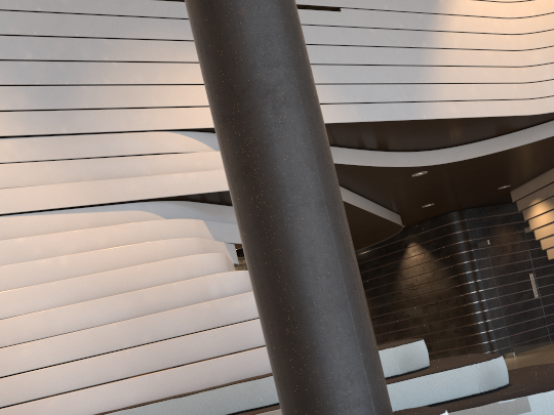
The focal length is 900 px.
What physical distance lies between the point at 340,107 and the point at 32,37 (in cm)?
284

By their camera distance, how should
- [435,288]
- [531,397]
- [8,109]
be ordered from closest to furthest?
[531,397] → [8,109] → [435,288]

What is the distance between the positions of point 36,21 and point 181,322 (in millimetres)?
2548

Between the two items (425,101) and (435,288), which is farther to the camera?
(435,288)

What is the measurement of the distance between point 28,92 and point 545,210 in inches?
378

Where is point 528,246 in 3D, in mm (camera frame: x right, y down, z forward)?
(4168, 648, 15013)

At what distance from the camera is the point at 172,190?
6896 millimetres

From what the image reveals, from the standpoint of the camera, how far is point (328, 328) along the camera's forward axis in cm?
294

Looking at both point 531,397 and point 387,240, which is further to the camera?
point 387,240

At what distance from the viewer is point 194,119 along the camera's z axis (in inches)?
287

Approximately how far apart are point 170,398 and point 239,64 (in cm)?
259

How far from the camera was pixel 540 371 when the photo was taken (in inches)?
210

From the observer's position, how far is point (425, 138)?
992 cm

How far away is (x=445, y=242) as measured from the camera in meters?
15.9

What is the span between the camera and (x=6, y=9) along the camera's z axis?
659 cm

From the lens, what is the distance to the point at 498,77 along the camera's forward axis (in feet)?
32.1

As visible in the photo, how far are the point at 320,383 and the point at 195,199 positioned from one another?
14.6ft

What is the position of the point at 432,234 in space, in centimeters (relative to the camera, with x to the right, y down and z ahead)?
(277, 48, 1618)

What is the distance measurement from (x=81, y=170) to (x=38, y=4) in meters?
1.22

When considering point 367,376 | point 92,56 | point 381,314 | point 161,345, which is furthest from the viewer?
point 381,314

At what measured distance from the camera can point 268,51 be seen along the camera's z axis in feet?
10.1

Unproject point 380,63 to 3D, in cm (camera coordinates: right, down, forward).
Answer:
(97, -133, 875)

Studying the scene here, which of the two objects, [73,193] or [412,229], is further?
[412,229]
